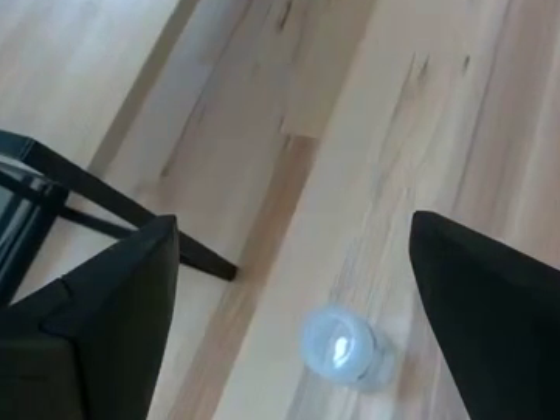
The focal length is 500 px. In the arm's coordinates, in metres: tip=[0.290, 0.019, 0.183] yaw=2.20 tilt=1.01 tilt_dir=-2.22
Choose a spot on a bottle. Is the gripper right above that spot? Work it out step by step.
Bottle: pixel (346, 352)
Going straight down, the gripper lands at: (432, 381)
Error right in the picture ~ -0.028 m
Error up in the picture ~ 0.006 m
Picture right, in the arm's axes = (cos(yaw), sin(yaw)) = (cos(2.20), sin(2.20)) = (-0.589, 0.808)
Picture up, in the arm's axes = (-sin(yaw), cos(yaw)) = (-0.808, -0.589)
Move = error right * picture right + error up * picture up = -0.028 * (-0.589, 0.808) + 0.006 * (-0.808, -0.589) = (0.012, -0.026) m
Target = tip + move = (0.290, 0.019) + (0.012, -0.026) = (0.302, -0.007) m
Distance to move = sqrt(0.012**2 + (-0.026)**2) = 0.029 m
Lined up (within 0.02 m)? 0.029 >= 0.02, so no
